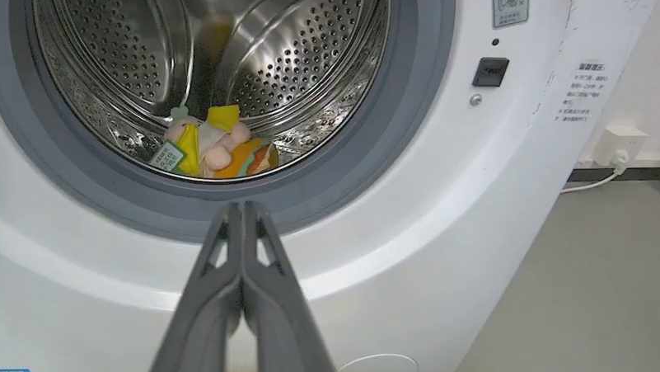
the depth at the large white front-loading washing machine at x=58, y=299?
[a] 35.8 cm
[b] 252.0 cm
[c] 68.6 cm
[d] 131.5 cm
[a]
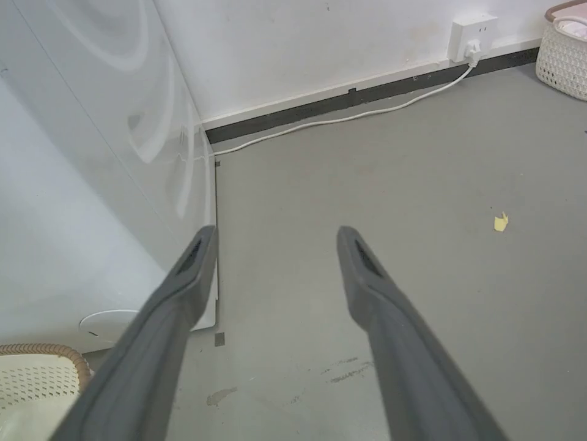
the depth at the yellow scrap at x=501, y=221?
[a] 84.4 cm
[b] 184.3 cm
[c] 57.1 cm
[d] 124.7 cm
[c]
